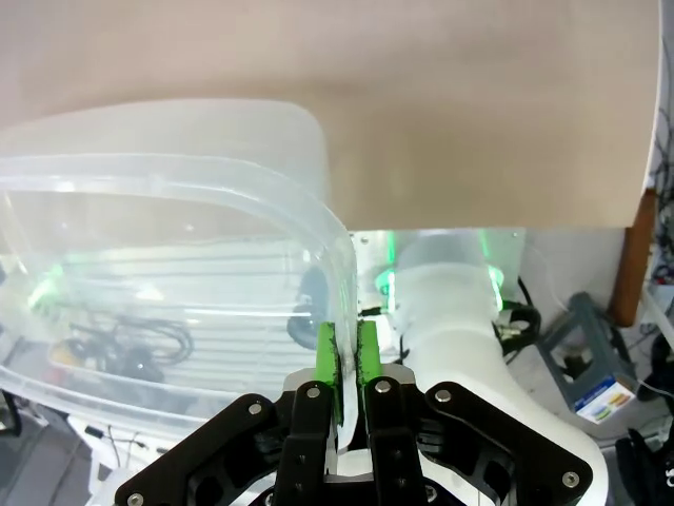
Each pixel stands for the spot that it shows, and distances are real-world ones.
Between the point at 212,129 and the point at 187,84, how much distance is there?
0.155 feet

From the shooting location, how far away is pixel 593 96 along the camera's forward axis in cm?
26.0

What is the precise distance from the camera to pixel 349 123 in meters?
0.307

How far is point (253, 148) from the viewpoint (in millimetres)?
327

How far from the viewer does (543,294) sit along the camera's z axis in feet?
4.664

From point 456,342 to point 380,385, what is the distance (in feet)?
0.900

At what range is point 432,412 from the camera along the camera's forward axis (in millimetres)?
98

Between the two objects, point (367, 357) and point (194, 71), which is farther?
point (194, 71)

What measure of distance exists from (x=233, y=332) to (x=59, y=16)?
0.364 m

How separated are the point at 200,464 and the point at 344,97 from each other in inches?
11.19

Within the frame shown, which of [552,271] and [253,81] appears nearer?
[253,81]

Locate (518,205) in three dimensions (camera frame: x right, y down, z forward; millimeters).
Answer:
(169, -52, 328)

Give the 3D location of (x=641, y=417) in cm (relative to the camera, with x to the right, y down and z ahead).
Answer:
(194.9, 100.3, 174.0)

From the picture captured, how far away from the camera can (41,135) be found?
333 millimetres

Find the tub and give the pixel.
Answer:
[212, 138]

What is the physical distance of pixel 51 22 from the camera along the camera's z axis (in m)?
0.258

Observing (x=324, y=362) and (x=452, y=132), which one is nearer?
(x=324, y=362)

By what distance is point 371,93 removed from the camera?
29.1 cm
